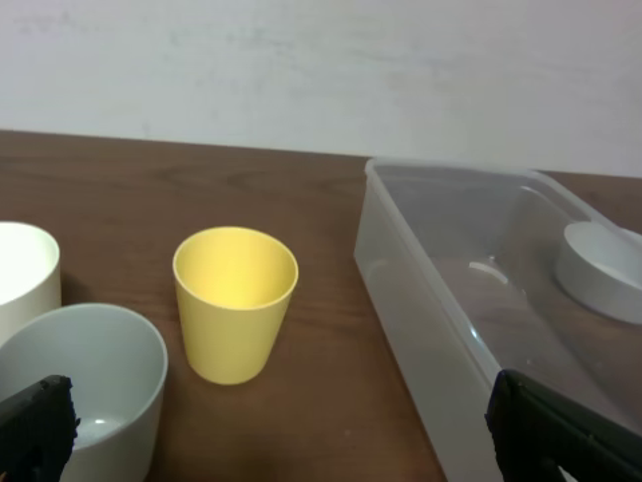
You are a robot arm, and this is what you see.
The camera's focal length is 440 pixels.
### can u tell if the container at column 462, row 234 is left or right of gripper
right

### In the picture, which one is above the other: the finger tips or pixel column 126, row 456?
the finger tips

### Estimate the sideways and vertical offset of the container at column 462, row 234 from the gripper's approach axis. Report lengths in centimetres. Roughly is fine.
right 19; down 11

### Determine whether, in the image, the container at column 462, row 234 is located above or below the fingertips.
above

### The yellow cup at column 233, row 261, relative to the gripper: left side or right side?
left

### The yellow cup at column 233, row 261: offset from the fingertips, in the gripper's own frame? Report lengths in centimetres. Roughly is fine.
left 3; down 7; forward 19

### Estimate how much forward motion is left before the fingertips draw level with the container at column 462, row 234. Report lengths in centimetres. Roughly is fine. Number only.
32

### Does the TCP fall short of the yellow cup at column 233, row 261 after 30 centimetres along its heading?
no

